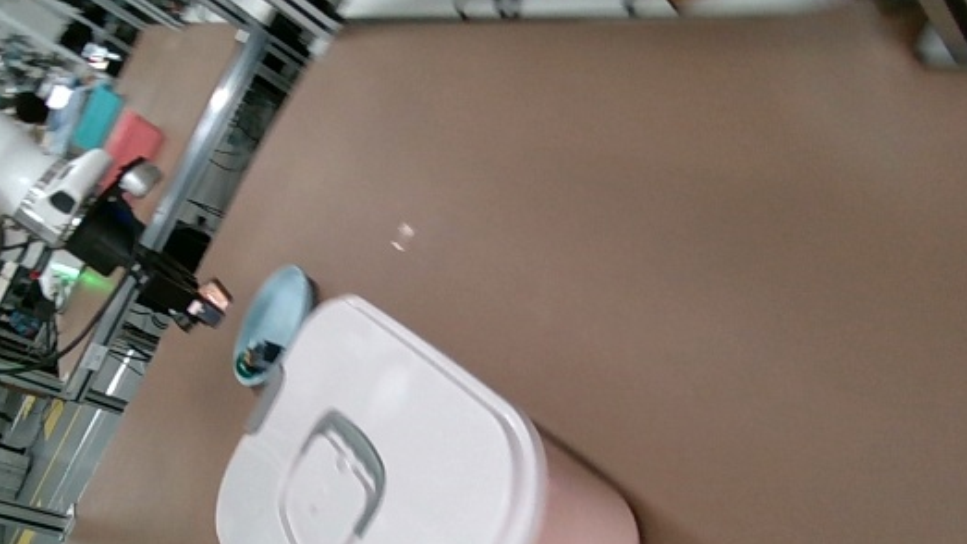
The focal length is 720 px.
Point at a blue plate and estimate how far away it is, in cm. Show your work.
Location: (283, 302)
Edges: (238, 379), (301, 270)
Apparent size = √((301 − 238)² + (379 − 270)²) = 126 px
Real size ≈ 18.2 cm
Depth = focal length × real size / apparent size = 720 × 18.2 / 126 = 104.0 cm
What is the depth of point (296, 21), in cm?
137.4
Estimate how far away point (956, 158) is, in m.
0.407
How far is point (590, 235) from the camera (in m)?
0.616
